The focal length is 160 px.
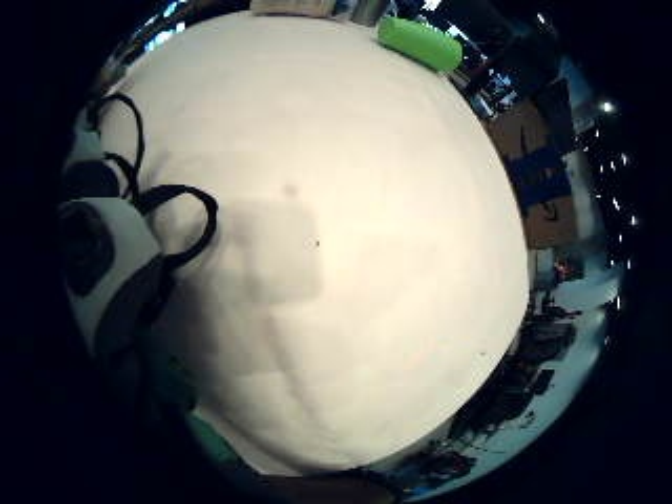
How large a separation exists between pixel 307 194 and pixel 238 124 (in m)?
0.042

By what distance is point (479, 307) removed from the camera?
9.0 cm

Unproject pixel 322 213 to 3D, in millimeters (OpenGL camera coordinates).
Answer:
(-6, 6, -58)

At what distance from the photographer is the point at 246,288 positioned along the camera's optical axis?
4.3 cm

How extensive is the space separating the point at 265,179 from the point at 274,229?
18 millimetres

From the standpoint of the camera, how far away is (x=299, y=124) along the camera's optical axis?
6.1cm

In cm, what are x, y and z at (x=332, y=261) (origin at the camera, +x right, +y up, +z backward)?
(-0.2, -1.1, -5.6)

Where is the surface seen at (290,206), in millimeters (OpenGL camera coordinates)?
(-16, 8, -53)

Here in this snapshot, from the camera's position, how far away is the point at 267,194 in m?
0.051

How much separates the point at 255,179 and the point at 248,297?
3.8cm

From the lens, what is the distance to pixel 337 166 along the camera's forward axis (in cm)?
6.4

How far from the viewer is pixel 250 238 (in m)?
0.046

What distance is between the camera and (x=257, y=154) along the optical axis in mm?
52

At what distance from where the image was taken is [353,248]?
6.0cm

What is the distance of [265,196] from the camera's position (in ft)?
0.166
